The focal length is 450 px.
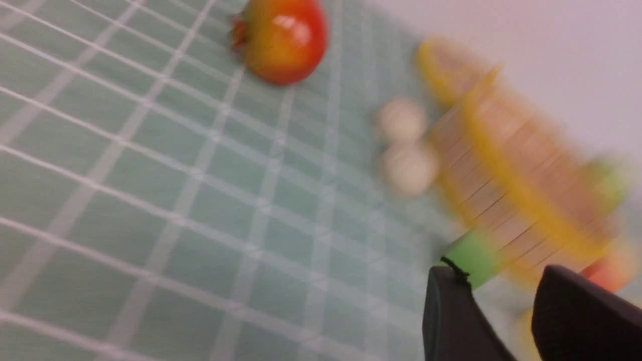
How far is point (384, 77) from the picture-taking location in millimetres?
490

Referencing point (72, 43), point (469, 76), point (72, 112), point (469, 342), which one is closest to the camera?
point (469, 342)

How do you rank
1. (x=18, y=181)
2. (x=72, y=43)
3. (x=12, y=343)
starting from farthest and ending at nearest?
(x=72, y=43)
(x=18, y=181)
(x=12, y=343)

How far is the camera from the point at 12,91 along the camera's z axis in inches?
9.75

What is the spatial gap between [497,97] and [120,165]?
0.362 m

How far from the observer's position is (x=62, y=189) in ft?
0.727

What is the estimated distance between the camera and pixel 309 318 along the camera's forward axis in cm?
24.3

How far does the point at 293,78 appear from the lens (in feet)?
1.244

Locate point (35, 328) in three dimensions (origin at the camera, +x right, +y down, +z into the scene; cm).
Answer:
(-11.1, 5.5, 17.6)

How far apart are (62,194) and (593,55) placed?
75.5 centimetres

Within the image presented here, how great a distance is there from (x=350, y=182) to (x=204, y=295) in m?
0.151

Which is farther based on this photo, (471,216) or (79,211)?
(471,216)

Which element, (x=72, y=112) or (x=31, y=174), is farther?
(x=72, y=112)

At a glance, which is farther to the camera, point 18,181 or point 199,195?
point 199,195

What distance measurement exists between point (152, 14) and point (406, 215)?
0.255m

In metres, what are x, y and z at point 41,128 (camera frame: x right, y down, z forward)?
(-0.148, -0.031, 0.240)

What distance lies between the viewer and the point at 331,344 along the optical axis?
0.239m

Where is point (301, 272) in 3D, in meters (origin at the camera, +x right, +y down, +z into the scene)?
(-0.012, 0.050, 0.261)

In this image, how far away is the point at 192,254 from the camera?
0.232 meters

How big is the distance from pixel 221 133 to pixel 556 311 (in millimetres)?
243

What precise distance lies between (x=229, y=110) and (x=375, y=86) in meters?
0.189

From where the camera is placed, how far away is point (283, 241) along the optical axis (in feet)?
0.880

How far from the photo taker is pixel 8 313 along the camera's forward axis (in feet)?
0.573
